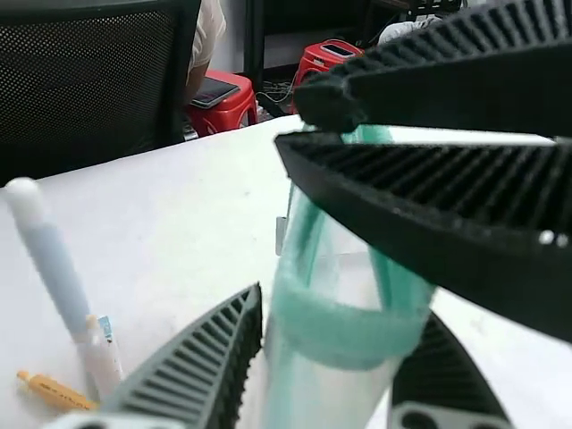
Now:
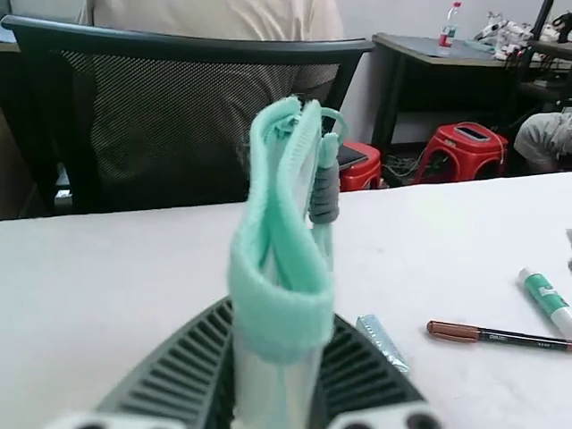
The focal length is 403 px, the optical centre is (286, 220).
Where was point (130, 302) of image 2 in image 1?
out of view
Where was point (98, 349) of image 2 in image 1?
out of view
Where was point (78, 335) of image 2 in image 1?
out of view
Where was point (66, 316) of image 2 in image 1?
out of view
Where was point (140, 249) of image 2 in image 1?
out of view
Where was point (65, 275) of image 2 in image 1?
out of view
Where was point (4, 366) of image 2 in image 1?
out of view
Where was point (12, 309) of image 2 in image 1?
out of view
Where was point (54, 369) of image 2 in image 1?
out of view
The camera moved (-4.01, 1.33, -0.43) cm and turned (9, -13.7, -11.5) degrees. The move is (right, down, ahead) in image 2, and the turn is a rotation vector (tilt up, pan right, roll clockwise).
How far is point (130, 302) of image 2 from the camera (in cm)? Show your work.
In image 1: out of view, so can't triangulate
Estimated depth ≈ 34.0 cm
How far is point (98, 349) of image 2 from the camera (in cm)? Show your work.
In image 1: out of view, so can't triangulate
Estimated depth ≈ 30.1 cm
